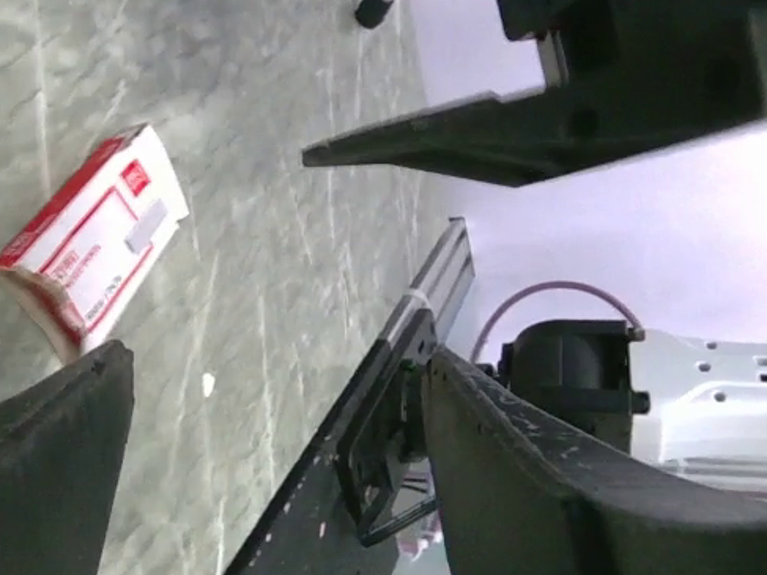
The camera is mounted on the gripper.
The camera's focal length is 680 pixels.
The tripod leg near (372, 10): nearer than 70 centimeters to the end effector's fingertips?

yep

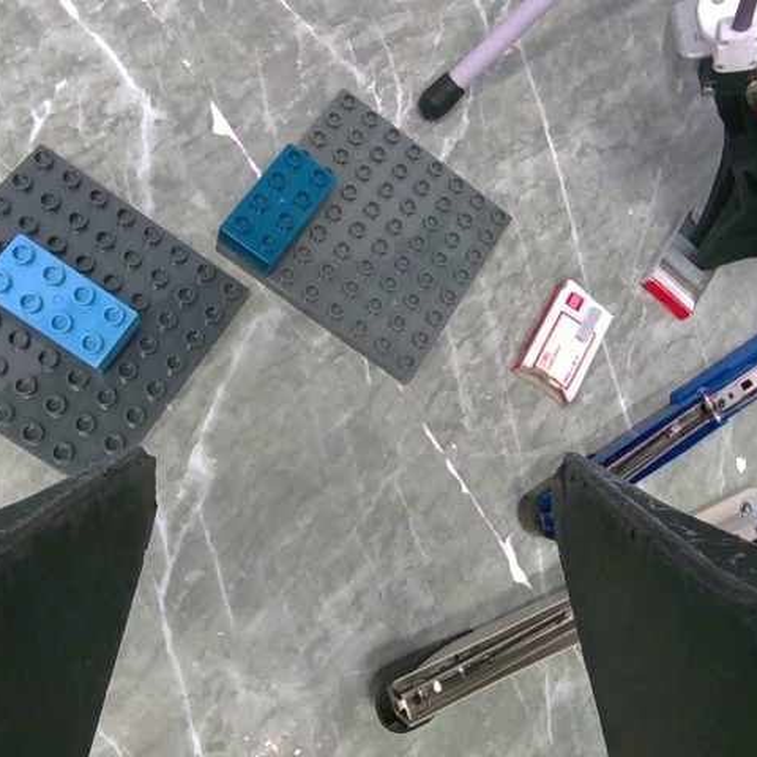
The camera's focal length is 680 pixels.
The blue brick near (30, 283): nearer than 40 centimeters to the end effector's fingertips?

yep

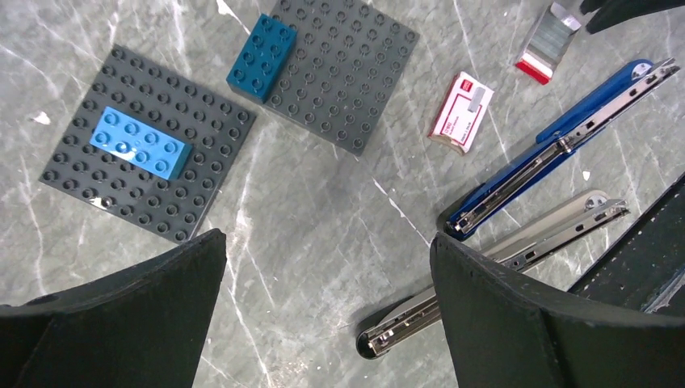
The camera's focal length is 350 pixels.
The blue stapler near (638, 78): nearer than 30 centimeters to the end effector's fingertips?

nope

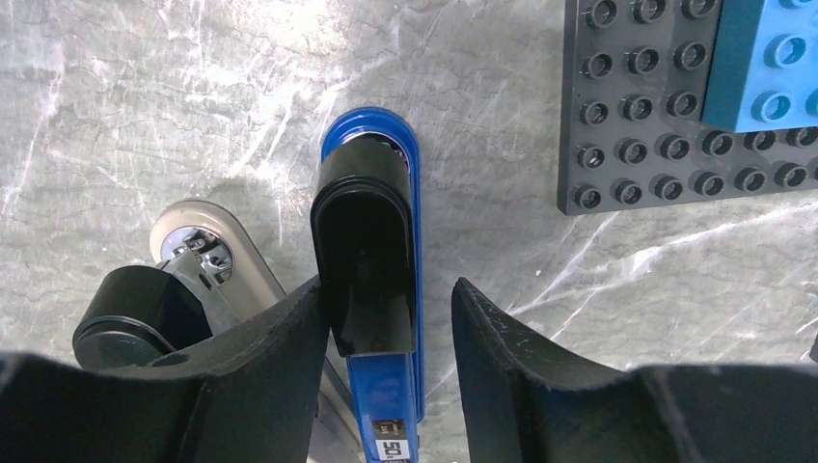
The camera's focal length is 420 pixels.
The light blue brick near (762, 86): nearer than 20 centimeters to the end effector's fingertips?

yep

